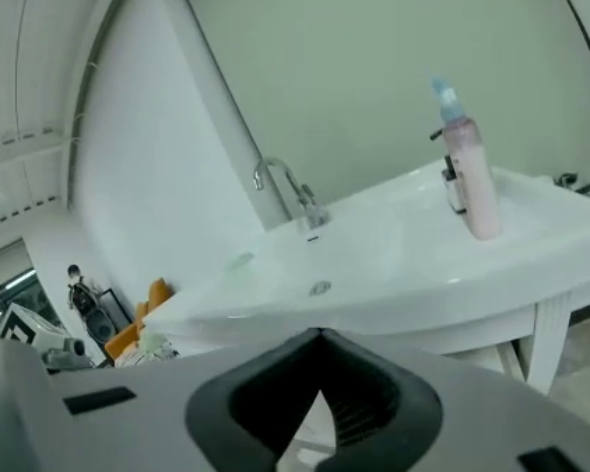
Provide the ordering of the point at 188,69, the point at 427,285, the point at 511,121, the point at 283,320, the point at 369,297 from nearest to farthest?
the point at 427,285 → the point at 369,297 → the point at 283,320 → the point at 511,121 → the point at 188,69

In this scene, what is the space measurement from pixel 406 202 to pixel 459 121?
13.33 inches

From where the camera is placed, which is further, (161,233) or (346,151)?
(161,233)

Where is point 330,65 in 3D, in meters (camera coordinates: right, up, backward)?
(0.122, 0.677, -0.684)

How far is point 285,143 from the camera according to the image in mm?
908

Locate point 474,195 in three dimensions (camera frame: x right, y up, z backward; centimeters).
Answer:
(19.8, 4.4, -18.2)

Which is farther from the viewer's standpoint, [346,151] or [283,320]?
[346,151]

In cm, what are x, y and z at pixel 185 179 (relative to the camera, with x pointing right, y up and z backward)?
(-57.1, 28.1, -103.0)

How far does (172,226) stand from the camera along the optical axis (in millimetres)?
1249

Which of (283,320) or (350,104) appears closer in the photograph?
(283,320)

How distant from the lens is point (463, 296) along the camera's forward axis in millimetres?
140

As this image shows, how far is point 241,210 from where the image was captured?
0.923 meters

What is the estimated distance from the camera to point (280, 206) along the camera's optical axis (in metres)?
1.019

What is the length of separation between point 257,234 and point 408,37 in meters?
0.999

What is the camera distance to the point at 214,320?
340mm

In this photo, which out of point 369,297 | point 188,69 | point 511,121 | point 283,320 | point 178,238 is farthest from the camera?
point 178,238

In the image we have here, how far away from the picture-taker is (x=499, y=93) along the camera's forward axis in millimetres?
446

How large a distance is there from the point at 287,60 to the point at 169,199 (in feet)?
3.159

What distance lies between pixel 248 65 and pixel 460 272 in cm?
114.0

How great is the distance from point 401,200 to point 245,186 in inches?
24.82

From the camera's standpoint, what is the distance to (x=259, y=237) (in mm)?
924

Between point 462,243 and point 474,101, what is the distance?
712 millimetres

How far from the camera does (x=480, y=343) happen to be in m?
0.185
